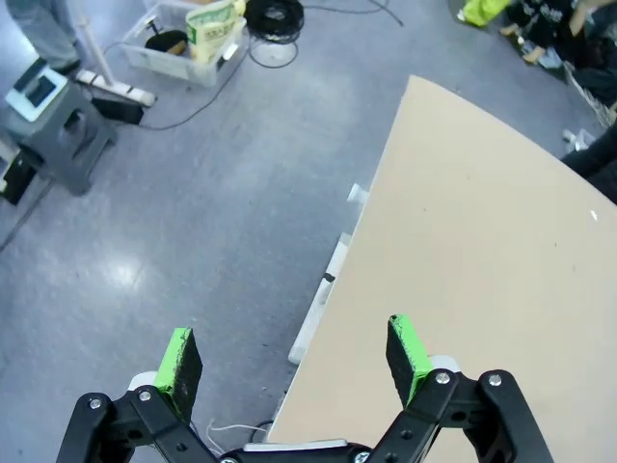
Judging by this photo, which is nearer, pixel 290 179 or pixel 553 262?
pixel 553 262

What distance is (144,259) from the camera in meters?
1.30

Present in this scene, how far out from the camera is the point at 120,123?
144.5 cm

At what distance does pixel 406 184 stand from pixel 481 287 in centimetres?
17.1

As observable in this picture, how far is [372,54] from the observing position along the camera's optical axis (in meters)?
1.69

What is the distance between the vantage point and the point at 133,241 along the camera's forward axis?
1.31 m

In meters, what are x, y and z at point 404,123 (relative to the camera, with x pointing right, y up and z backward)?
(0.130, 0.183, -0.474)

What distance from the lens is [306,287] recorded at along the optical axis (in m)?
1.32

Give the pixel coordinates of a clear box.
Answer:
[188,43]

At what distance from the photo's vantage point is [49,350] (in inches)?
45.34

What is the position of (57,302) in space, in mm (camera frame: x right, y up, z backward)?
(-1118, -227, -1208)

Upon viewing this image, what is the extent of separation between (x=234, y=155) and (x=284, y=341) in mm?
808

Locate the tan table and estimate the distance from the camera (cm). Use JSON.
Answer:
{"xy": [482, 242], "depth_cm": 44.1}

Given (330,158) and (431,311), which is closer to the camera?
(431,311)

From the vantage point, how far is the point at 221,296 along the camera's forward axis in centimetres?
128.7

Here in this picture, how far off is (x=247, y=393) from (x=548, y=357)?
41.67 inches

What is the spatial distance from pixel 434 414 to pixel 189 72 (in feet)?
5.89

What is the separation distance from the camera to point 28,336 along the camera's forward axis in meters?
1.15

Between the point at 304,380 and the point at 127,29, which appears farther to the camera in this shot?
the point at 127,29
